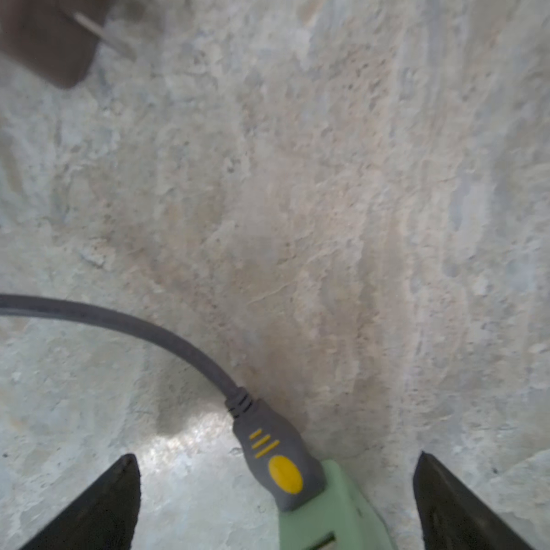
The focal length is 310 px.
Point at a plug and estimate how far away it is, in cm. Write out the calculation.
Pixel: (284, 466)
Edges: (247, 463), (296, 429)
Size in the image = sqrt((296 - 247)**2 + (463 - 429)**2) = 60 px
Physical size ~ 1.9 cm
Distance from the camera = focal length * physical size / size in the image = 310 * 1.9 / 60 = 9.8 cm
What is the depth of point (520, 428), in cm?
11.3
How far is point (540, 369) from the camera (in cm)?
10.8
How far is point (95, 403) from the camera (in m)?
0.105
